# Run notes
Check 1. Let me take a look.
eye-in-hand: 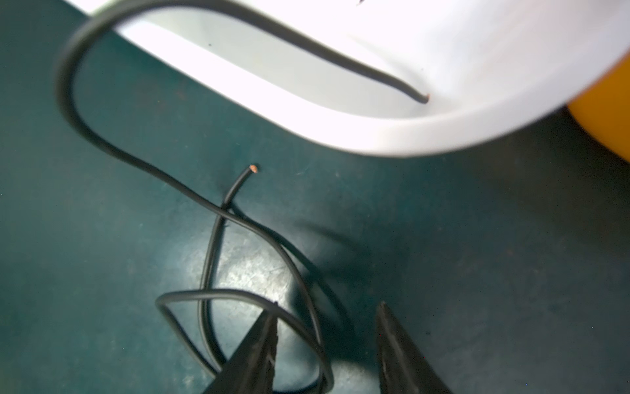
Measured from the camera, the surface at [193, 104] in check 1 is twelve centimetres away.
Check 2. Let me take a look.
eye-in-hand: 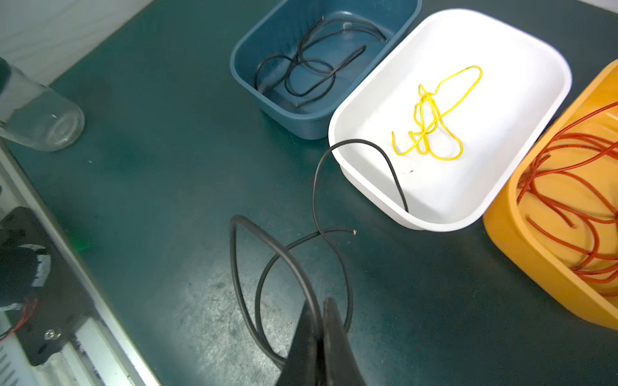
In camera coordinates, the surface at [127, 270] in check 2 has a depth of twenty-seven centimetres.
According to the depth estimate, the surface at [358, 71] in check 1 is ten centimetres from the camera.
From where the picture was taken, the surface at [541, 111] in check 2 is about twenty-two centimetres away.
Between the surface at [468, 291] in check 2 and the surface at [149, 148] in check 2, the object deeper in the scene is the surface at [149, 148] in check 2.
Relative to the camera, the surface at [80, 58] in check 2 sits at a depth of forty-one centimetres.
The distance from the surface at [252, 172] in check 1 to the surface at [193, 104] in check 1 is five centimetres.
